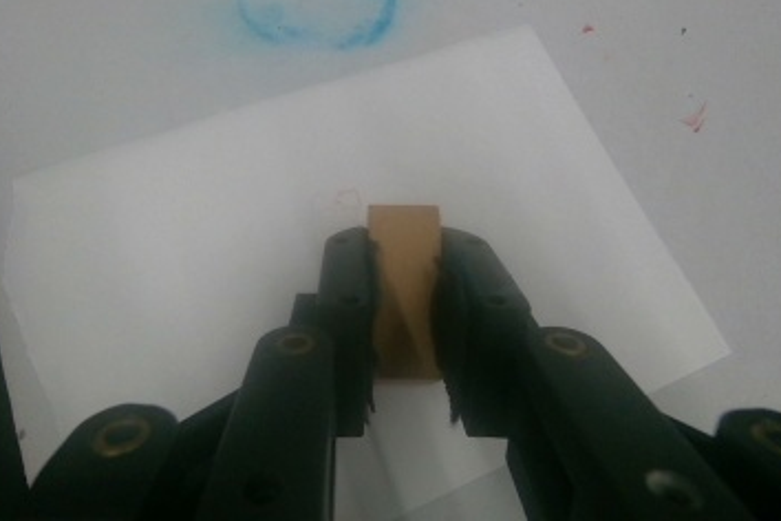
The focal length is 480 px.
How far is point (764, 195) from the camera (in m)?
0.135
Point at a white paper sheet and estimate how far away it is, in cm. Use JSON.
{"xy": [170, 228], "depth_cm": 12.0}
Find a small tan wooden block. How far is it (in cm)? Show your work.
Position in the image: (404, 228)
Edges: (404, 206), (404, 378)
Size in the image = 378 - 206 = 172 px
Real size ≈ 3.5 cm
Depth = focal length · real size / size in the image = 480 · 3.5 / 172 = 9.8 cm
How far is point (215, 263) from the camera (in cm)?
11.8
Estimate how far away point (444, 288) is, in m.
0.091
